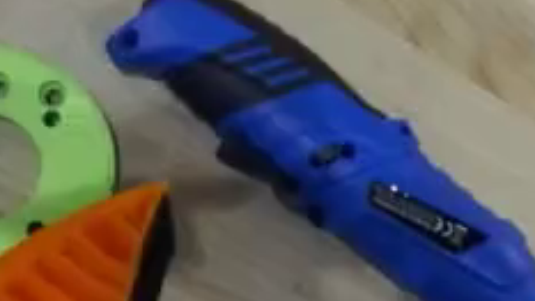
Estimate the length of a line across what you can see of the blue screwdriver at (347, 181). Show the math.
Actual span ≈ 5.0 cm
Edges: (317, 223), (395, 118)
Apparent span = √((395 − 317)² + (223 − 118)²) = 131 px
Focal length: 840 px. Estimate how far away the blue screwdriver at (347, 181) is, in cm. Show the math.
Distance from the camera = focal length × actual span / apparent span = 840 × 5.0 / 131 = 32.1 cm
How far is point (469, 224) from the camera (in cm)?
32.1
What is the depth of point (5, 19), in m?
0.324
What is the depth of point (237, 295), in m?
0.342
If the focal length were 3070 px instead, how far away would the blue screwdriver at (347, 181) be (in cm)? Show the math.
Distance from the camera = focal length × actual span / apparent span = 3070 × 5.0 / 131 = 117.2 cm
